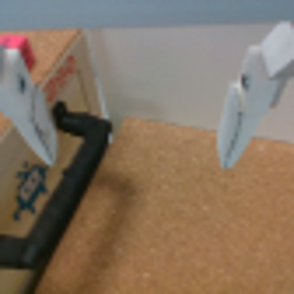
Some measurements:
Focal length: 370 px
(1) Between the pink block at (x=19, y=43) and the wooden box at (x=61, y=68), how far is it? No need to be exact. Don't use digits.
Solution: sixty-one millimetres
